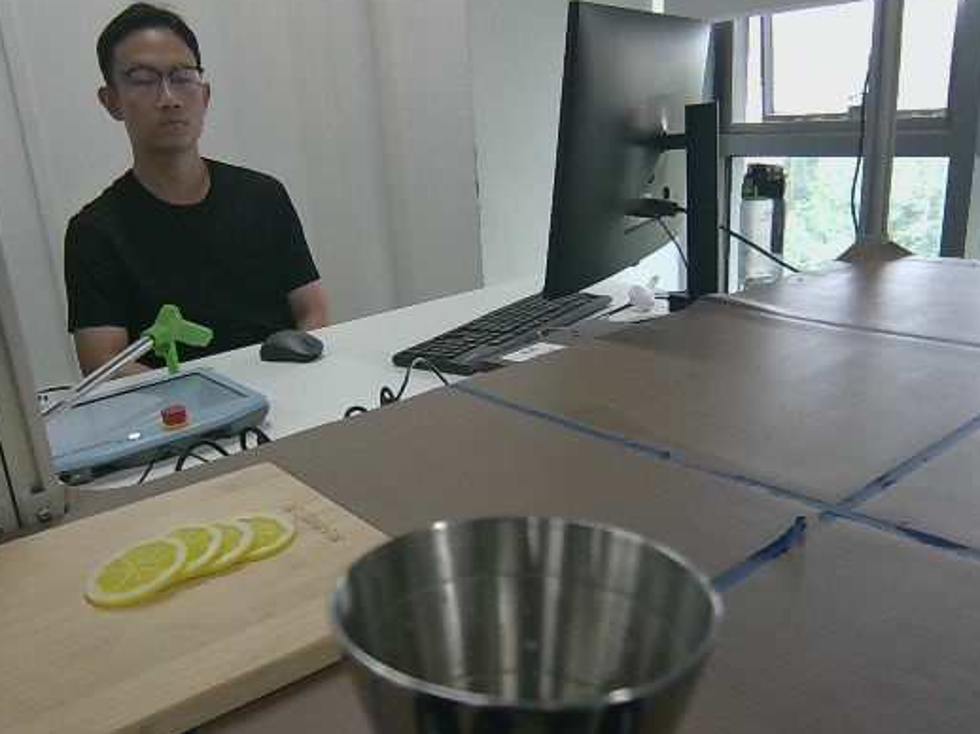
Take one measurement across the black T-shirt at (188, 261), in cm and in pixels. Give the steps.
Physical span: about 46.1 cm
Opposite edges: (64, 276), (306, 247)
Span in pixels = sqrt((306 - 64)^2 + (276 - 247)^2) = 244 px
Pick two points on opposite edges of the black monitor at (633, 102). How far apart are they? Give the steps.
Physical span: about 31.9 cm
Opposite edges: (633, 10), (633, 263)
Span in pixels = 263 - 10 = 253 px
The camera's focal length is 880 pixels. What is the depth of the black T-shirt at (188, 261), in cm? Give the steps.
Depth = focal length * physical span / span in pixels = 880 * 46.1 / 244 = 166.3 cm
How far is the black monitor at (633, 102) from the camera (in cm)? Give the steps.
Depth = focal length * physical span / span in pixels = 880 * 31.9 / 253 = 111.0 cm
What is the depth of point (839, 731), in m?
0.373
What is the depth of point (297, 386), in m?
1.240
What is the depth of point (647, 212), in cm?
118.3
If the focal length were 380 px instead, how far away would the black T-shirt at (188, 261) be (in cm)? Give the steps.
Depth = focal length * physical span / span in pixels = 380 * 46.1 / 244 = 71.8 cm
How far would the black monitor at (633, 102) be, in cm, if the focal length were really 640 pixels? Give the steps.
Depth = focal length * physical span / span in pixels = 640 * 31.9 / 253 = 80.7 cm
